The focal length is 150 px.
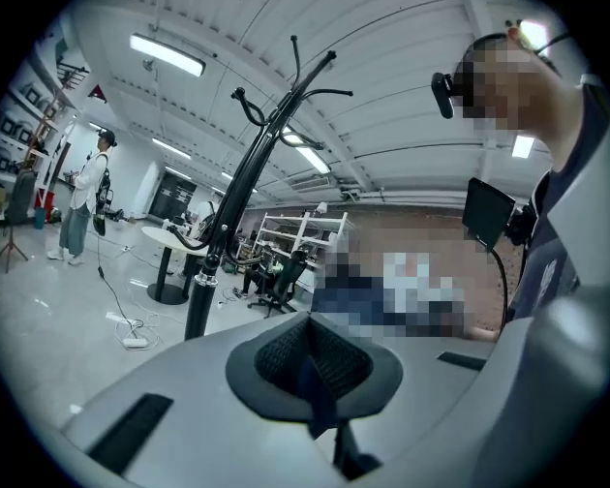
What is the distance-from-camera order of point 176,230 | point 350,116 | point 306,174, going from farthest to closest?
point 306,174
point 350,116
point 176,230

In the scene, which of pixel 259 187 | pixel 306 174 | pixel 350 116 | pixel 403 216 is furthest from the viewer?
pixel 259 187

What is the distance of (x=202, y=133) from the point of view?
2.401 meters

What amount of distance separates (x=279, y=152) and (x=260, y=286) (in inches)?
101.76

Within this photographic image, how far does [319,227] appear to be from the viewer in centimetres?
327.4

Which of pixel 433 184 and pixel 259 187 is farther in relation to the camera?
pixel 259 187

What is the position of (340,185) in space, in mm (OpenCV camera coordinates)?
(734, -1221, 2867)

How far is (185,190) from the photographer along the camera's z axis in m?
4.649

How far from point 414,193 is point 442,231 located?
74.5 cm

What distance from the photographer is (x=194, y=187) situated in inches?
189.43

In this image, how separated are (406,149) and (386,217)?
1239 millimetres

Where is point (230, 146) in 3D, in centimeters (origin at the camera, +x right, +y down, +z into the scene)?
(-156.7, -204.9, 255.1)

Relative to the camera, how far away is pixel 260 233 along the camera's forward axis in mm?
4361

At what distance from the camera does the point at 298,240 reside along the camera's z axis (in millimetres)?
2995

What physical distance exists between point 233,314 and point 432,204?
11.205 ft

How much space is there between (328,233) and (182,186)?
19.284 ft

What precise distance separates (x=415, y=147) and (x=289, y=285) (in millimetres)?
2645

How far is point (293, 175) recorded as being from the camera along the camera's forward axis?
326.5 centimetres

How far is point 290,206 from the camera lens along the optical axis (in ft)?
14.625

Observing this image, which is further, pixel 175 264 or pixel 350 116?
pixel 175 264

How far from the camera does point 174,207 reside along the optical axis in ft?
14.918

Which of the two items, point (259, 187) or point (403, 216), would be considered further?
point (259, 187)

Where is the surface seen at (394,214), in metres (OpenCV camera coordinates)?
(1.630, -0.536, 2.385)
